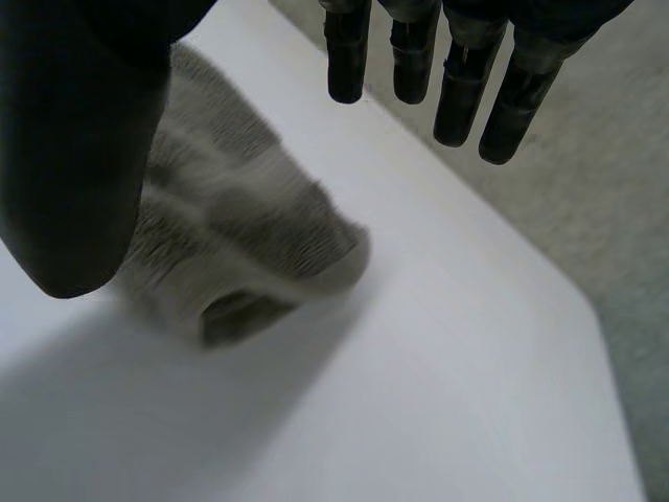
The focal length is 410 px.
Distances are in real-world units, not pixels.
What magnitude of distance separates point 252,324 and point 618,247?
566 mm

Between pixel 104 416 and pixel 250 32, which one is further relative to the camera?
pixel 250 32

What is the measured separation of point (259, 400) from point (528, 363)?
0.885 ft

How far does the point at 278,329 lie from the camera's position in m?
0.214

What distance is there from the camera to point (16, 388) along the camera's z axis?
13.4 centimetres

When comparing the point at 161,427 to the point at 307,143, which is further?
the point at 307,143

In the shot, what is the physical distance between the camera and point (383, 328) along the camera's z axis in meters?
0.263

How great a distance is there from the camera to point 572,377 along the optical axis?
39.5 cm

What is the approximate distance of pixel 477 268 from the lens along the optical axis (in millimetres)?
415

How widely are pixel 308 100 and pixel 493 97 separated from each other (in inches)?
10.63

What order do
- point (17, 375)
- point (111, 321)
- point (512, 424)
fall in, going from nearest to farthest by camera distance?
point (17, 375) < point (111, 321) < point (512, 424)

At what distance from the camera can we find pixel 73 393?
0.468 feet

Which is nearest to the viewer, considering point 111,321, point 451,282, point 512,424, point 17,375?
point 17,375

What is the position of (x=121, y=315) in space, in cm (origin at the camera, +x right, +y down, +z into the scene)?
(-8.6, 2.8, 16.9)

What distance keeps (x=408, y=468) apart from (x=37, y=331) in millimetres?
179

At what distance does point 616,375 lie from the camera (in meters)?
0.629

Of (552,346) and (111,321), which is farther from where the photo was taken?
(552,346)

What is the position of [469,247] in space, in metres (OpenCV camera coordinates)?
(0.149, 0.000, 0.441)

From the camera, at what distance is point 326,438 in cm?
19.2

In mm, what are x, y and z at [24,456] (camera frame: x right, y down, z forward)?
(-95, 65, 126)

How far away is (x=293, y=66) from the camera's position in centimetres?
50.3

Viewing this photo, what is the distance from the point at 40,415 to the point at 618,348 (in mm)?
721

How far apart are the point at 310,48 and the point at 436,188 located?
283 millimetres
